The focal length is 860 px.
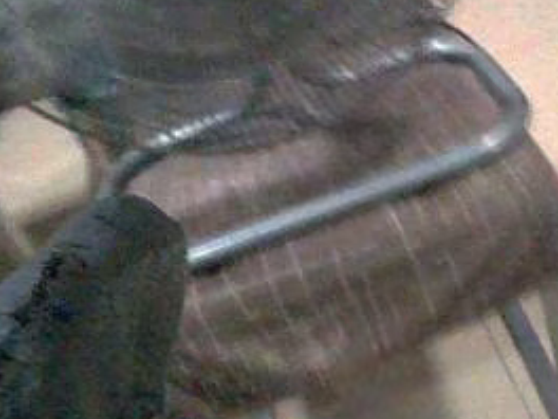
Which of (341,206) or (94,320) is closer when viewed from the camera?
(94,320)

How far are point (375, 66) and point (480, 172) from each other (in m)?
0.193

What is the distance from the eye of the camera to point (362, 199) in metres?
0.694

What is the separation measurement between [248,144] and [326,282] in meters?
0.201

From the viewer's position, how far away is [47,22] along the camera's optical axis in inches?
25.52

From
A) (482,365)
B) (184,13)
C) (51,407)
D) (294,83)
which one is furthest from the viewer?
(482,365)

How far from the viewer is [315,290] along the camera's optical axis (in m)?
0.685

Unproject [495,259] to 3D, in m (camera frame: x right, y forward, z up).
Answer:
(0.174, 0.674, -0.040)

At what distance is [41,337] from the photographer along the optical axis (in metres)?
0.073

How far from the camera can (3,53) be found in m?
0.663

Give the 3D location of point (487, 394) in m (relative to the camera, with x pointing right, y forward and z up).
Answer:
(0.243, 0.983, -0.216)

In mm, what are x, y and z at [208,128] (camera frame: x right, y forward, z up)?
(-68, 877, 82)

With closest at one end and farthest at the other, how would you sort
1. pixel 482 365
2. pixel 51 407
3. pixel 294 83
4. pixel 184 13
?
pixel 51 407 < pixel 184 13 < pixel 294 83 < pixel 482 365

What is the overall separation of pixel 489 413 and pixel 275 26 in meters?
0.531

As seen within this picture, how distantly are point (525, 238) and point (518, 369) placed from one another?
0.372m

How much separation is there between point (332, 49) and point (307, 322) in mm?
223

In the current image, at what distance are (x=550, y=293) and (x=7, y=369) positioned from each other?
27.77 inches

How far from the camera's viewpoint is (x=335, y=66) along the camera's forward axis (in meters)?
0.817

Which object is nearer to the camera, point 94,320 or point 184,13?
point 94,320

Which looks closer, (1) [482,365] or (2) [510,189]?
(2) [510,189]

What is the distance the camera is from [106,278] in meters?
0.083

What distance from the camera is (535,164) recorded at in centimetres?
67.3

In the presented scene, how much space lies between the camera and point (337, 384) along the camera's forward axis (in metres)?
0.722
